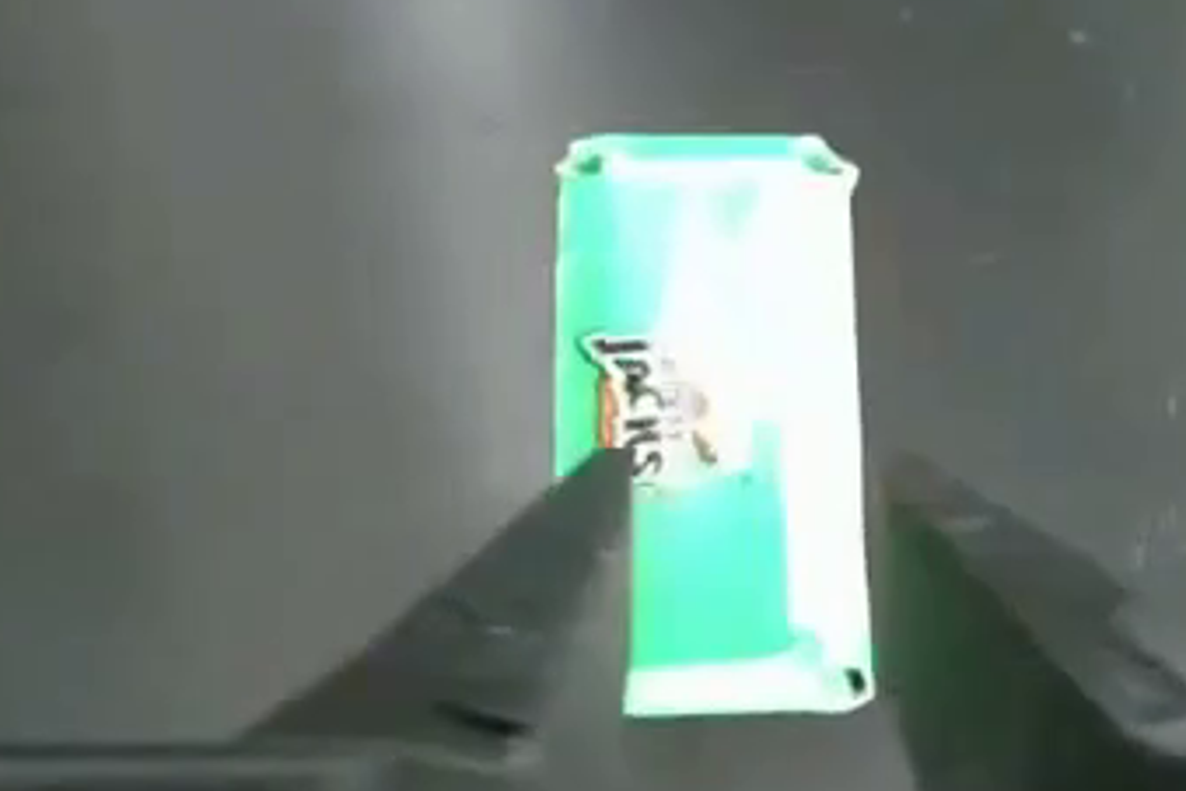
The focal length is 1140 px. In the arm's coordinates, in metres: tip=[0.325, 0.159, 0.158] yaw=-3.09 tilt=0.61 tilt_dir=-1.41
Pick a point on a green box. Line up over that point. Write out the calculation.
Green box: at (701, 369)
Spot straight below the gripper: (774, 536)
Gap right in the picture: about -0.009 m
Gap up in the picture: about 0.020 m
Picture right, in the arm's axes = (cos(yaw), sin(yaw)) = (cos(-3.09), sin(-3.09)) = (-0.999, -0.052)
Picture up, in the arm's axes = (-sin(yaw), cos(yaw)) = (0.052, -0.999)
Move = gap right * picture right + gap up * picture up = -0.009 * (-0.999, -0.052) + 0.020 * (0.052, -0.999) = (0.010, -0.020) m
New position = tip + move = (0.325, 0.159) + (0.010, -0.020) = (0.335, 0.139) m
Length of the move = sqrt(0.010^2 + (-0.020)^2) = 0.022 m
Already lined up (within 0.02 m)? 0.022 >= 0.02, so no
